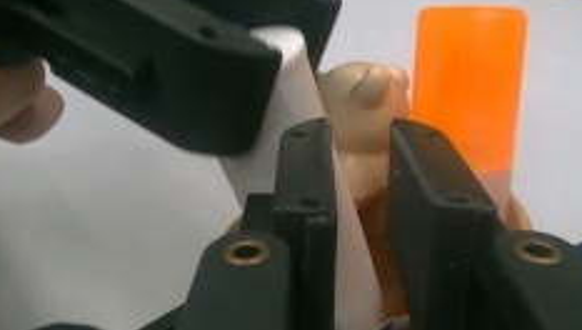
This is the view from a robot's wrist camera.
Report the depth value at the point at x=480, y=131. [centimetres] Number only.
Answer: 11.8
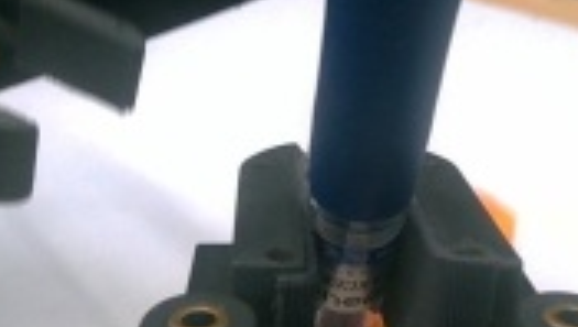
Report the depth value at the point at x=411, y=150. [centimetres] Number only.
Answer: 8.0
